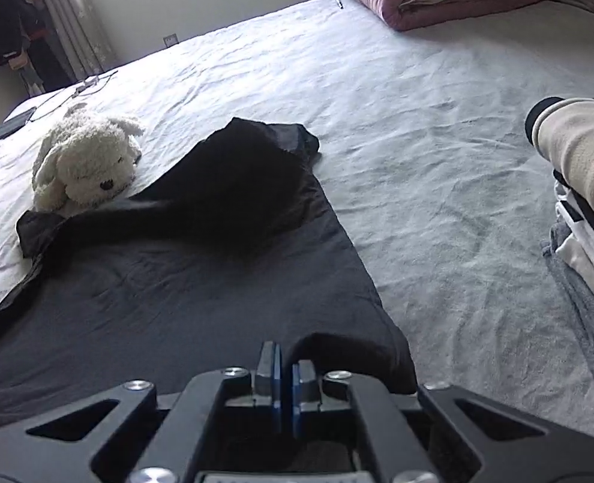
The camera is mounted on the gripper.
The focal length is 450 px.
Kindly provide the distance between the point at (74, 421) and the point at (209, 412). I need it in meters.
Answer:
approximately 0.027 m
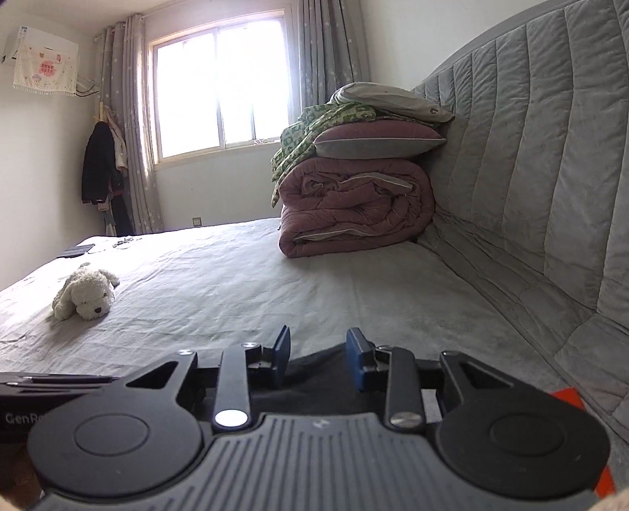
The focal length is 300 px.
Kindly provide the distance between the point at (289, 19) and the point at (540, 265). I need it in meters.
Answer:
approximately 2.757 m
